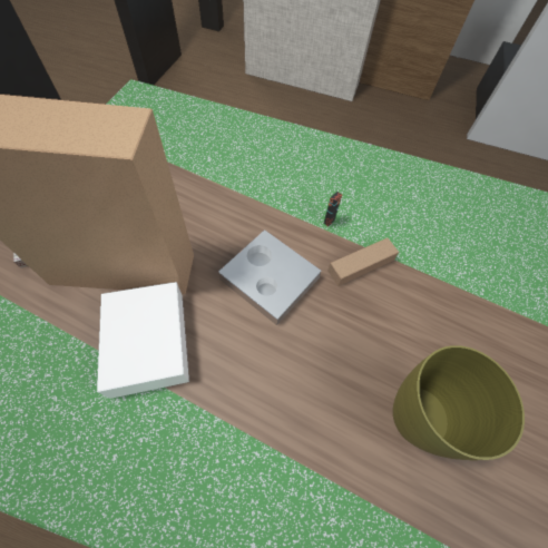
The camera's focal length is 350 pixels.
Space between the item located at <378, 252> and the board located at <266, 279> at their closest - 13 millimetres
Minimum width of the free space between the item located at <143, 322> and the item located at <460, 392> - 183 millimetres
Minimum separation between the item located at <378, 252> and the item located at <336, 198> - 54 millimetres
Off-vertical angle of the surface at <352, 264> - 89 deg
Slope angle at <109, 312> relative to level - 0 deg
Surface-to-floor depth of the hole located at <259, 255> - 15 millimetres
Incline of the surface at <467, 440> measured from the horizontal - 80 deg
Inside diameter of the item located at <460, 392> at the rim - 74 millimetres
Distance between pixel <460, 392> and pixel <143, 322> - 294 millimetres
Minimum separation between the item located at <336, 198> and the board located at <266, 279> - 66 millimetres
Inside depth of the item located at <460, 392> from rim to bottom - 89 millimetres
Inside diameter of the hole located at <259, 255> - 28 millimetres
